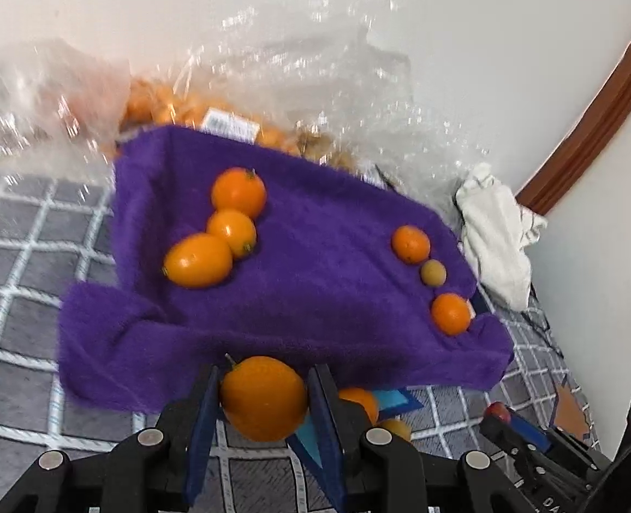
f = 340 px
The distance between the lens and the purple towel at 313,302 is 24.0 centimetres.
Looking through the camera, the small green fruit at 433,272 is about 32.8 centimetres away.
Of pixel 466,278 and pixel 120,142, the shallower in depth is pixel 120,142.
